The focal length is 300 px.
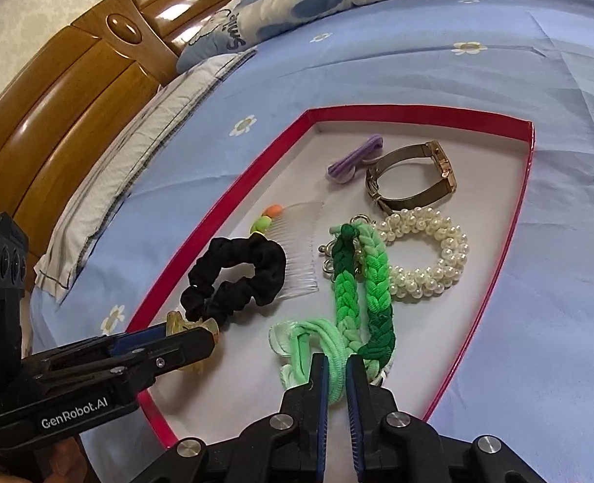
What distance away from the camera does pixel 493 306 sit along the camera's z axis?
0.121 m

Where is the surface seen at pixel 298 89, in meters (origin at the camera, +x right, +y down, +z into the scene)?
(-0.003, -0.218, 0.391)

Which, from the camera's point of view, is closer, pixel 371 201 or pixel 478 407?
pixel 478 407

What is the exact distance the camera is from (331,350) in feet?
0.407

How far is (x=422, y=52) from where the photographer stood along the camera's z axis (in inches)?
12.04

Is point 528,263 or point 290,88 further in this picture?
point 290,88

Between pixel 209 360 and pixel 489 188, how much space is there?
215 mm

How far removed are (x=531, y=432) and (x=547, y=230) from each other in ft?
0.361

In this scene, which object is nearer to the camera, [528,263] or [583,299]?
[583,299]

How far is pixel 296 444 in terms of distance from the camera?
0.067 metres

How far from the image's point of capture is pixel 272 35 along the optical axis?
28.21 inches

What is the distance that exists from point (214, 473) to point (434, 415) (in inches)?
3.83

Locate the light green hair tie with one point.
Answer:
(305,340)

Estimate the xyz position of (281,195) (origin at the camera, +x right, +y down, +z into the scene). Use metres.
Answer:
(-0.013, -0.040, 0.256)

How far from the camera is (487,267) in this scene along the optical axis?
0.133 metres

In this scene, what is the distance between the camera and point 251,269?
20.4 centimetres

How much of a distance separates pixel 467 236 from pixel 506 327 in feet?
0.189

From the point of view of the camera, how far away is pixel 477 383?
104 mm
